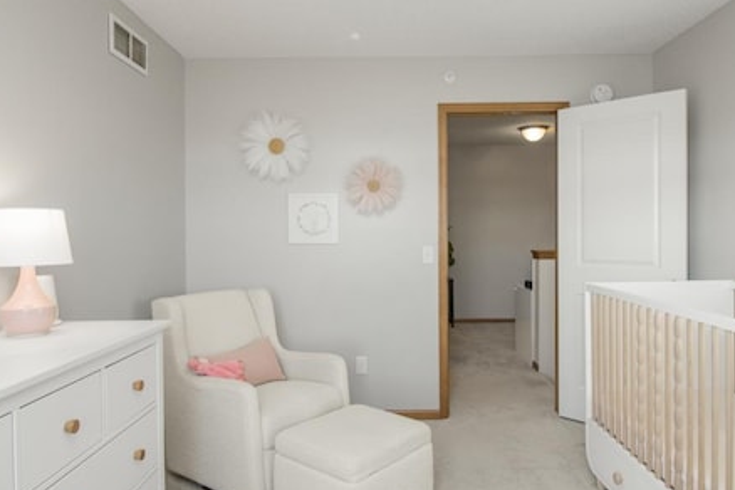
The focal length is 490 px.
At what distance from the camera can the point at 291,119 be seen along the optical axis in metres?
3.15

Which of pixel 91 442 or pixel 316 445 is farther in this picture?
pixel 316 445

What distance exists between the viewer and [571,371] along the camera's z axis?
309 centimetres

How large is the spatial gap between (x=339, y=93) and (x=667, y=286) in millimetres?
2163

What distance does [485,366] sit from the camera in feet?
14.4

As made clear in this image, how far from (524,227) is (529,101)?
3735 millimetres

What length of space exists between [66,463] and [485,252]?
5.97m

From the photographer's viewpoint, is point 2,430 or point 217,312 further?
point 217,312

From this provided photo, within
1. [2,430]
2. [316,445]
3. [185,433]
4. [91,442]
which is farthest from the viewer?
[185,433]

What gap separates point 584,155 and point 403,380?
1823mm

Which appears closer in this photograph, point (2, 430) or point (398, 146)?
point (2, 430)

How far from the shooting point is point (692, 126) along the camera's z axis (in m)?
2.79

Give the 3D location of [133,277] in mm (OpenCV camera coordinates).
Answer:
(-1180, 166, 2516)

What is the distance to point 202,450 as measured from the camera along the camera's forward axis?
218 cm

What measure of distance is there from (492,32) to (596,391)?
6.54ft

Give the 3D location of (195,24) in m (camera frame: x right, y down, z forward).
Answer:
(-0.92, -1.18, 2.68)

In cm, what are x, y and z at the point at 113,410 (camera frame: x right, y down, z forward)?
(-72, 47, 141)

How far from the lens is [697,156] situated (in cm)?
274

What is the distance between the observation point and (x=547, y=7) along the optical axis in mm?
2463

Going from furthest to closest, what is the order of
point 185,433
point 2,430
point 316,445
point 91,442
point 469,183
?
point 469,183 → point 185,433 → point 316,445 → point 91,442 → point 2,430

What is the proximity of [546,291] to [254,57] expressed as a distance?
9.50 ft

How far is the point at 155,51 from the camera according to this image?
2787 mm

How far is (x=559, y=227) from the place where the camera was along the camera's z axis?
3.11 metres
